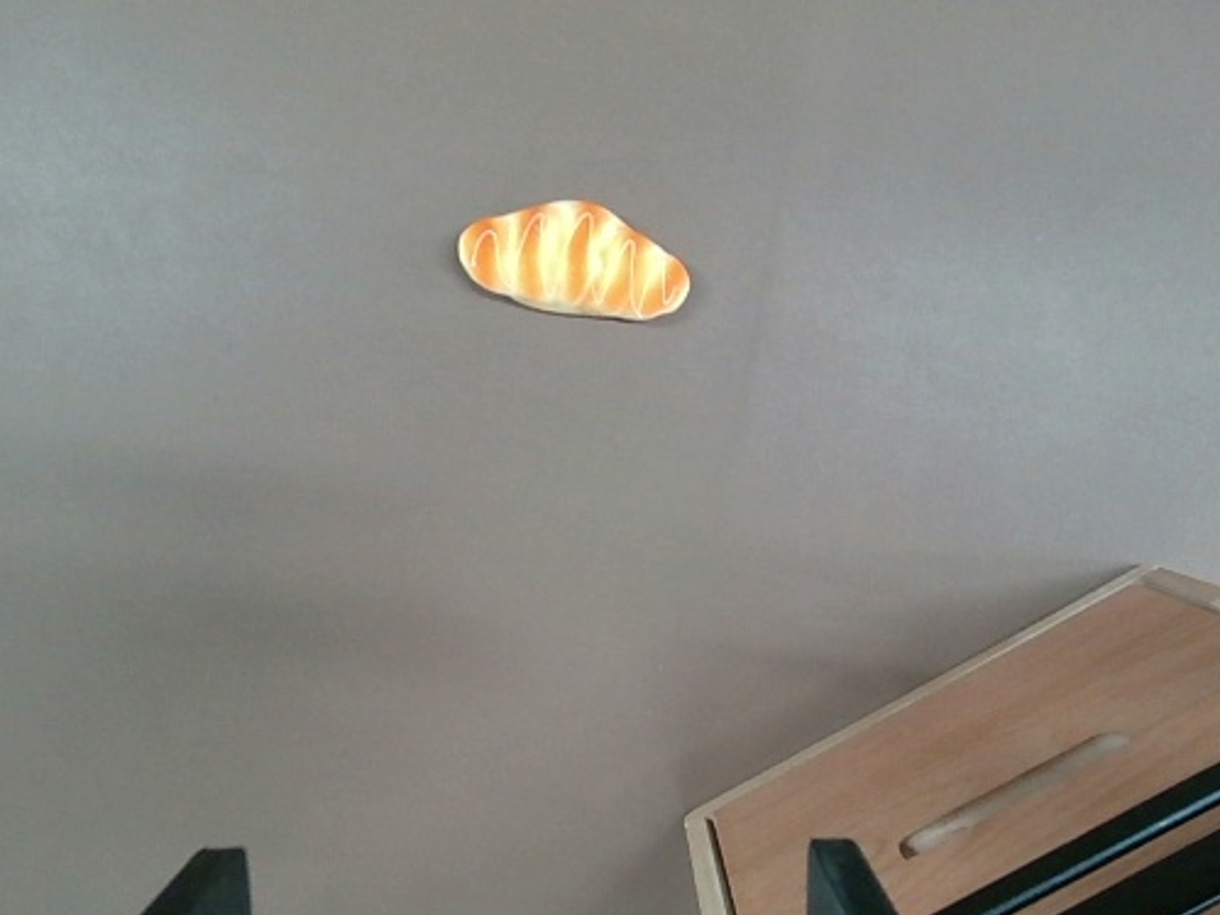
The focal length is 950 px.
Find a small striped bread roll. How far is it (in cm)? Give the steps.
Pixel: (573, 265)
Endpoints: (457, 245), (688, 270)
Apparent size = √((688 - 457)² + (270 - 245)²) = 232 px
Real size ≈ 13.2 cm
Distance from the camera = focal length · real size / apparent size = 950 · 13.2 / 232 = 54.1 cm
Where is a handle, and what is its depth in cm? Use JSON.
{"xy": [1174, 835], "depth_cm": 36.4}
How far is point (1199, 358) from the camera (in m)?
0.57
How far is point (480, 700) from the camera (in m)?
0.60
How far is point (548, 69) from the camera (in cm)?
54.5
